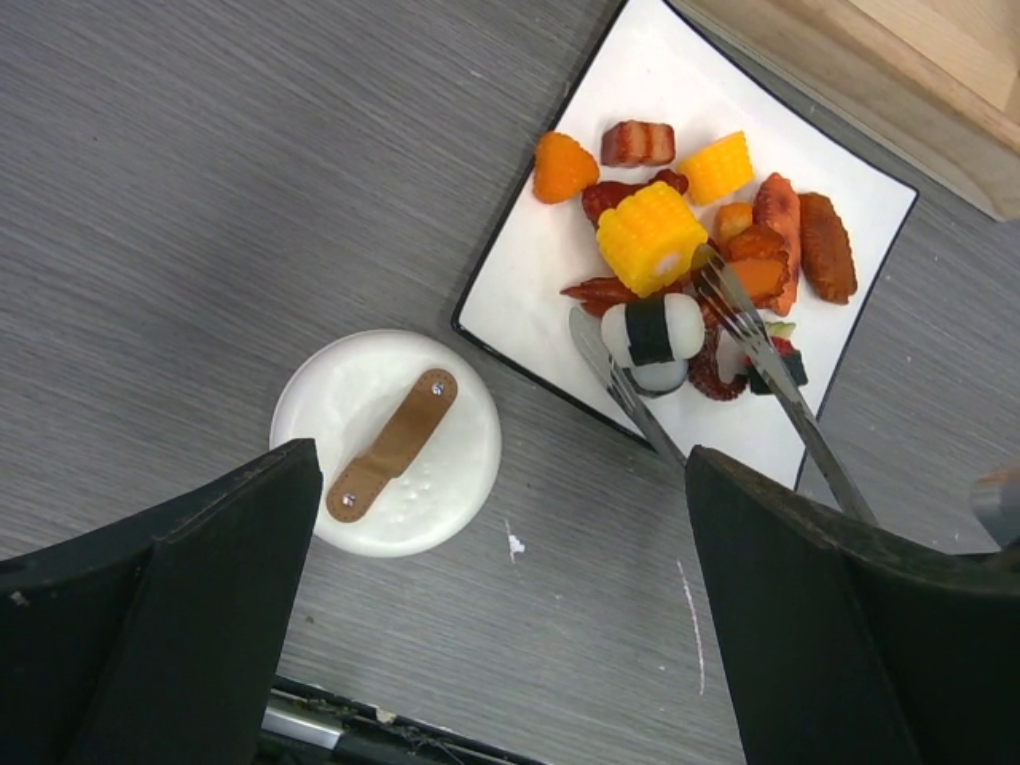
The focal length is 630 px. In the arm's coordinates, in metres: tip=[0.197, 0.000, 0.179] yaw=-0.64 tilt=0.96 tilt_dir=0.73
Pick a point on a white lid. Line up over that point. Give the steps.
White lid: pixel (348, 389)
Where the gripper would land: (422, 435)
Offset right in the picture ≈ -0.031 m
Offset up in the picture ≈ 0.020 m
Picture right, in the arm's axes = (cos(yaw), sin(yaw)) = (cos(-0.64), sin(-0.64)) = (0.802, -0.597)
Picture up, in the arm's axes = (-sin(yaw), cos(yaw)) = (0.597, 0.802)
Move = offset right × picture right + offset up × picture up = -0.031 × (0.802, -0.597) + 0.020 × (0.597, 0.802) = (-0.013, 0.035) m
New position = tip + move = (0.197, 0.000) + (-0.013, 0.035) = (0.184, 0.035) m
Length of the move = √((-0.013)² + 0.035²) = 0.037 m
Lined up already (within 0.02 m)? 0.037 ≥ 0.02, so no
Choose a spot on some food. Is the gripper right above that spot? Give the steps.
Food: pixel (826, 258)
Where the gripper would land: (422, 435)
Offset right in the picture ≈ 0.227 m
Offset up in the picture ≈ 0.099 m
Picture right, in the arm's axes = (cos(yaw), sin(yaw)) = (cos(-0.64), sin(-0.64)) = (0.802, -0.597)
Picture up, in the arm's axes = (-sin(yaw), cos(yaw)) = (0.597, 0.802)
Move = offset right × picture right + offset up × picture up = 0.227 × (0.802, -0.597) + 0.099 × (0.597, 0.802) = (0.241, -0.056) m
New position = tip + move = (0.197, 0.000) + (0.241, -0.056) = (0.438, -0.056) m
Length of the move = √(0.241² + (-0.056)²) = 0.247 m
Lined up (within 0.02 m)? 0.247 ≥ 0.02, so no
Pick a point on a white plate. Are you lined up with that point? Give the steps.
White plate: pixel (654, 70)
Where the gripper would land: (422, 435)
Offset right in the picture ≈ 0.124 m
Offset up in the picture ≈ 0.196 m
Picture right, in the arm's axes = (cos(yaw), sin(yaw)) = (cos(-0.64), sin(-0.64)) = (0.802, -0.597)
Picture up, in the arm's axes = (-sin(yaw), cos(yaw)) = (0.597, 0.802)
Move = offset right × picture right + offset up × picture up = 0.124 × (0.802, -0.597) + 0.196 × (0.597, 0.802) = (0.216, 0.083) m
New position = tip + move = (0.197, 0.000) + (0.216, 0.083) = (0.413, 0.083) m
Length of the move = √(0.216² + 0.083²) = 0.231 m
Lined up (within 0.02 m)? 0.231 ≥ 0.02, so no
